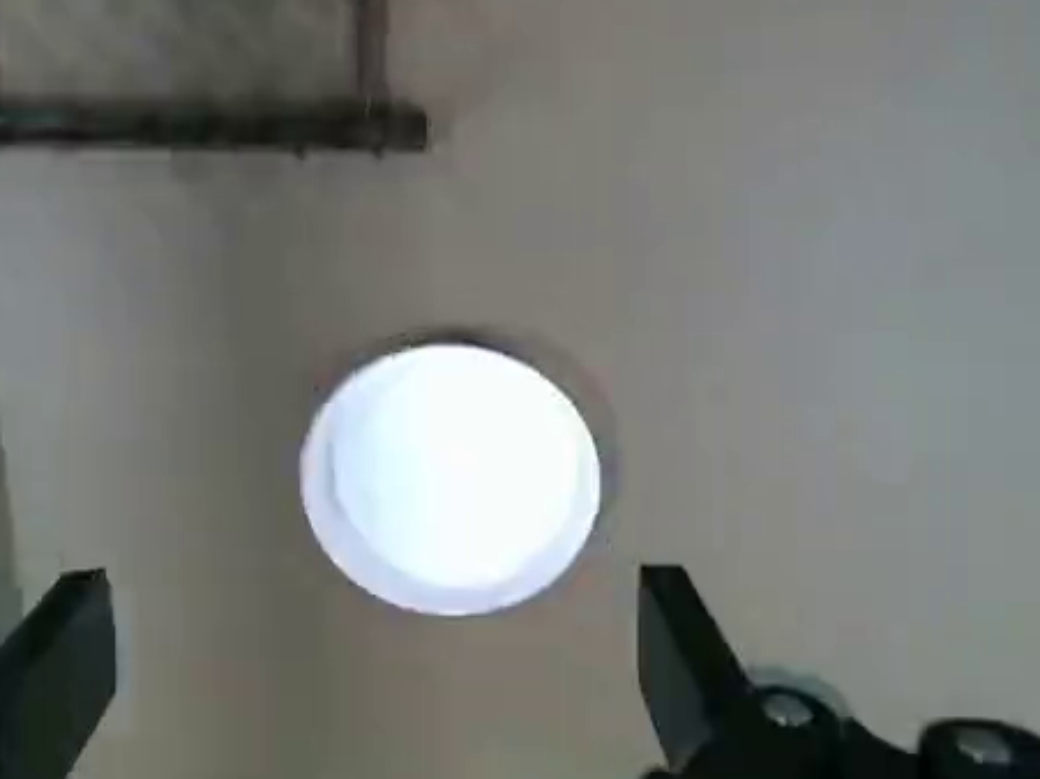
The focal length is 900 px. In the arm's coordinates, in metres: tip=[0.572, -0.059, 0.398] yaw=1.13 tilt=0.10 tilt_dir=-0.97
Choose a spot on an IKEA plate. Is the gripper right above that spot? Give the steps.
IKEA plate: pixel (448, 478)
Where the gripper would land: (453, 216)
Error right in the image ≈ -0.005 m
Error up in the image ≈ -0.172 m
Image right, in the arm's axes = (cos(yaw), sin(yaw)) = (cos(1.13), sin(1.13)) = (0.427, 0.904)
Image up, in the arm's axes = (-sin(yaw), cos(yaw)) = (-0.904, 0.427)
Move = error right × image right + error up × image up = -0.005 × (0.427, 0.904) + (-0.172) × (-0.904, 0.427) = (0.153, -0.078) m
Goal = tip + move = (0.572, -0.059) + (0.153, -0.078) = (0.725, -0.137) m
Length of the move = √(0.153² + (-0.078)²) = 0.172 m
Lined up (within 0.02 m)? 0.172 ≥ 0.02, so no
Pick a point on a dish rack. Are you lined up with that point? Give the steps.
Dish rack: pixel (141, 33)
Where the gripper would land: (453, 216)
Error right in the image ≈ -0.183 m
Error up in the image ≈ 0.111 m
Image right, in the arm's axes = (cos(yaw), sin(yaw)) = (cos(1.13), sin(1.13)) = (0.427, 0.904)
Image up, in the arm's axes = (-sin(yaw), cos(yaw)) = (-0.904, 0.427)
Move = error right × image right + error up × image up = -0.183 × (0.427, 0.904) + 0.111 × (-0.904, 0.427) = (-0.178, -0.118) m
Goal = tip + move = (0.572, -0.059) + (-0.178, -0.118) = (0.394, -0.177) m
Length of the move = √((-0.178)² + (-0.118)²) = 0.214 m
Lined up (within 0.02 m)? 0.214 ≥ 0.02, so no
